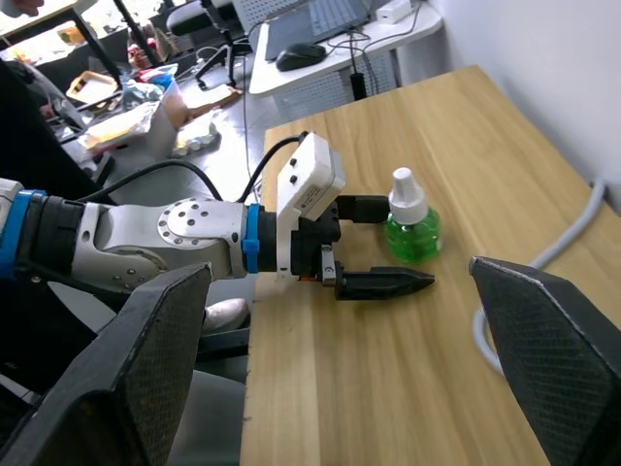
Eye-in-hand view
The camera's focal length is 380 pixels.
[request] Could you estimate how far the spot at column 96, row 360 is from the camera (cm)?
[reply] 6.0 cm
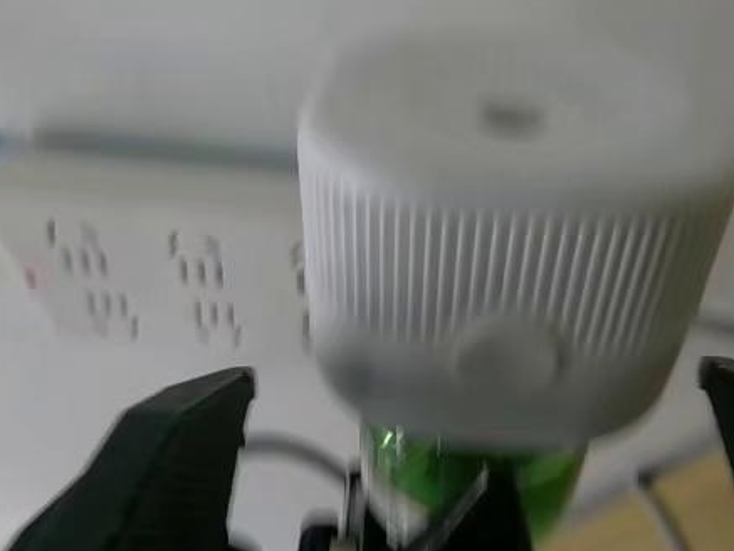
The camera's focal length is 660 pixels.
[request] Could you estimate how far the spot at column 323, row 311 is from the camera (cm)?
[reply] 8.5 cm
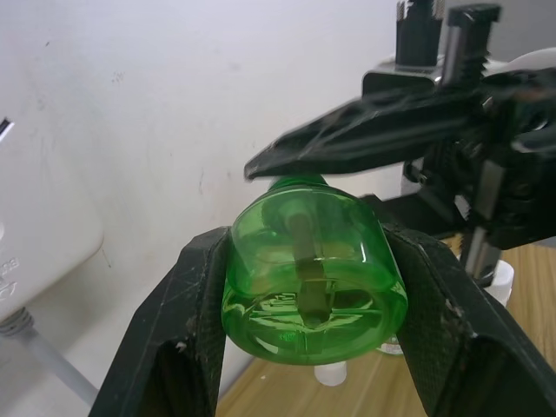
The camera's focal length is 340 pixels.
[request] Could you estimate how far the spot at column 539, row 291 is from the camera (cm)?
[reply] 36.1 cm
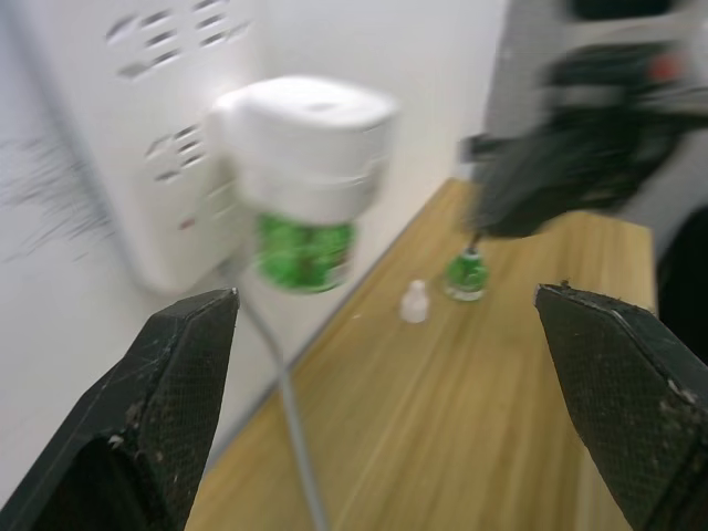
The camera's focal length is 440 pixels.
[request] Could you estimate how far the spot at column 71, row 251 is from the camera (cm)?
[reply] 17.2 cm
